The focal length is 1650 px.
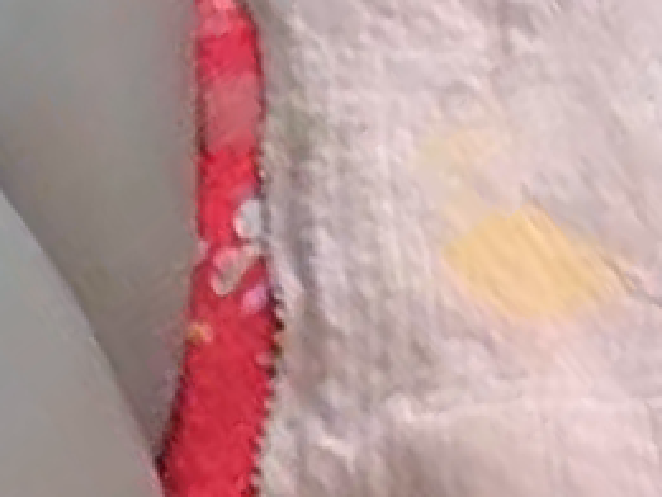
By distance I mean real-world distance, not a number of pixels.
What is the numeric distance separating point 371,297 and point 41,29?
265 mm

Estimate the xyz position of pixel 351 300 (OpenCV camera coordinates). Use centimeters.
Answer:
(1.3, 3.4, 107.2)

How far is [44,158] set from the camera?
1.009 meters

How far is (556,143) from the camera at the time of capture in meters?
1.190

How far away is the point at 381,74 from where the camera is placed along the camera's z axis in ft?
4.097

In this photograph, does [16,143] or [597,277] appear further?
[597,277]

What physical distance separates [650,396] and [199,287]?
33.0cm

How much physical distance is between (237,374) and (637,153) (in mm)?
335

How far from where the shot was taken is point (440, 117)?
4.053 feet

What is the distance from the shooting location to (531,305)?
1.076 m

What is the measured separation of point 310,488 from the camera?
99.1 centimetres

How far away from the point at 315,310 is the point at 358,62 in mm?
268

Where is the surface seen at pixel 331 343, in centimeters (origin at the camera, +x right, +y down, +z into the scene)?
(0.0, 6.1, 105.4)

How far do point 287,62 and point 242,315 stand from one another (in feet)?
0.940

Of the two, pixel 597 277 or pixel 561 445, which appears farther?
pixel 597 277

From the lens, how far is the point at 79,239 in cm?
102.4

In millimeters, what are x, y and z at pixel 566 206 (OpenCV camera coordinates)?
(164, -29, 1145)

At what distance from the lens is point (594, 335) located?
1055 mm

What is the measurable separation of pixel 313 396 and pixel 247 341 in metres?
0.071

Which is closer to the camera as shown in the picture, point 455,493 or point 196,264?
point 455,493

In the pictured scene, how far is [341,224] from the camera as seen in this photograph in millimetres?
1132
